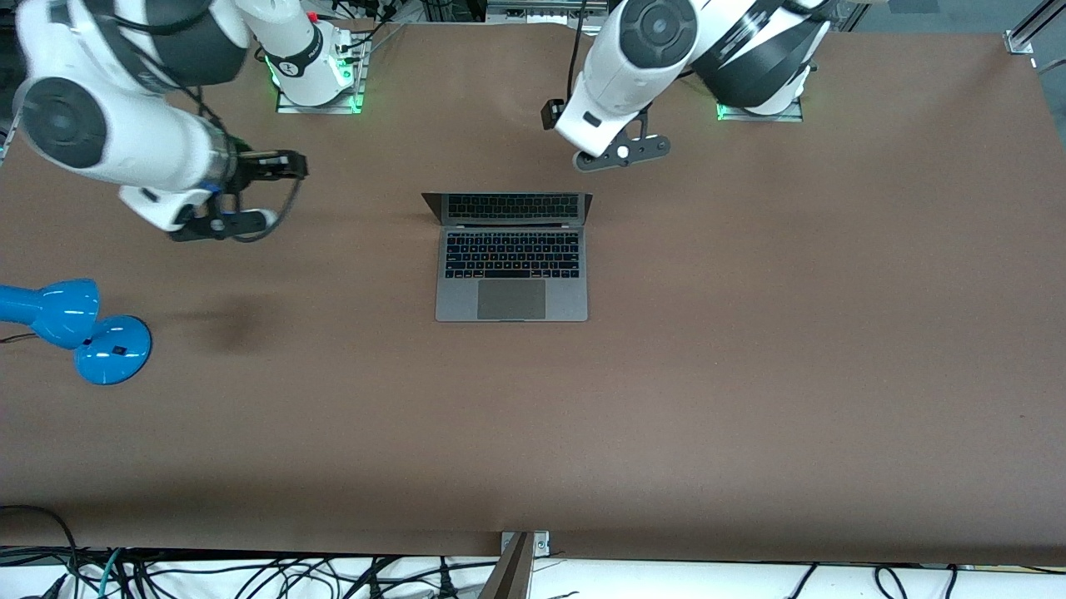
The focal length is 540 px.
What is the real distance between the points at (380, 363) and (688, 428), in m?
0.606
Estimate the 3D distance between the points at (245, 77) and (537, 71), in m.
0.688
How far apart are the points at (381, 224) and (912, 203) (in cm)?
114.6
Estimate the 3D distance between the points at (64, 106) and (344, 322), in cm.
68.5
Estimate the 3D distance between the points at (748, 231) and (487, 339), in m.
0.596
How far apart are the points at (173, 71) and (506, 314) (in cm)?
69.8
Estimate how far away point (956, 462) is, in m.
1.007
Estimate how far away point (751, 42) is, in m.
0.504
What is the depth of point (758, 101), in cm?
54.6
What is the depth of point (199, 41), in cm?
47.3
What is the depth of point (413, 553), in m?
0.961
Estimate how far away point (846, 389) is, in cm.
104.5
